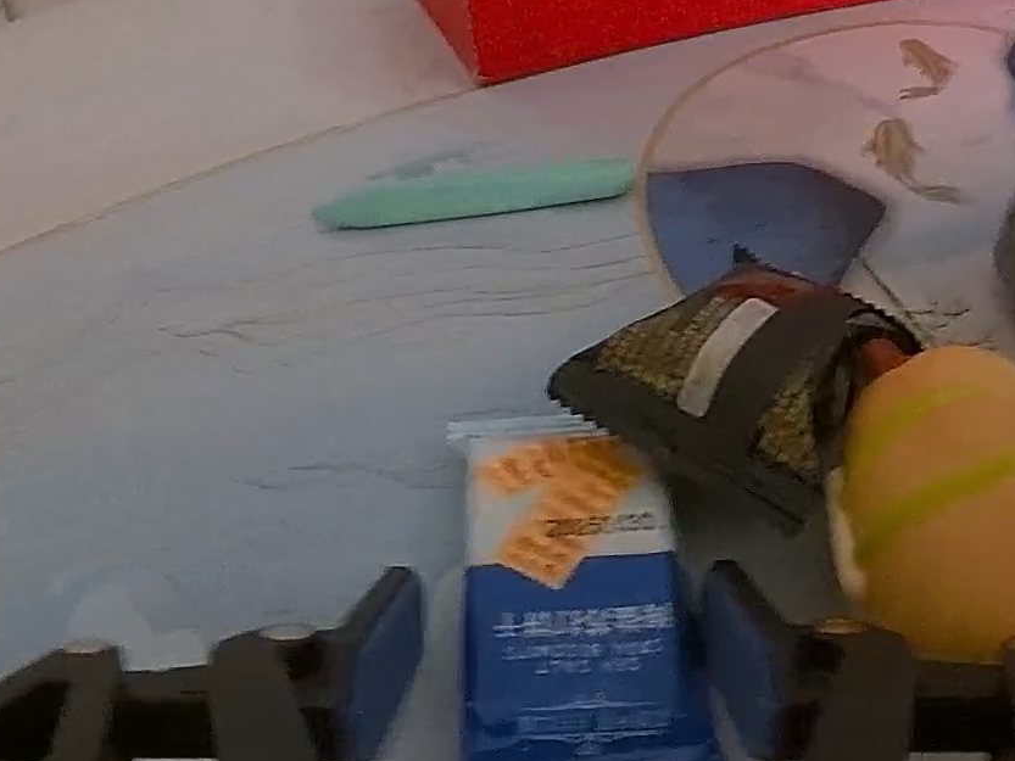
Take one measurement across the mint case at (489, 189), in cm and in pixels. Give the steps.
Actual size ≈ 10.0 cm
Edges: (314, 211), (634, 172)
Apparent size = √((634 − 314)² + (211 − 172)²) = 322 px
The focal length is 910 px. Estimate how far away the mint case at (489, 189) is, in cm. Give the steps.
Distance = focal length × actual size / apparent size = 910 × 10.0 / 322 = 28.3 cm
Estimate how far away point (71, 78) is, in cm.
39.4
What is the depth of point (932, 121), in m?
0.28
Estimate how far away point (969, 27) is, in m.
0.33
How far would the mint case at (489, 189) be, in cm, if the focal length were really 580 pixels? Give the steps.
Distance = focal length × actual size / apparent size = 580 × 10.0 / 322 = 18.0 cm
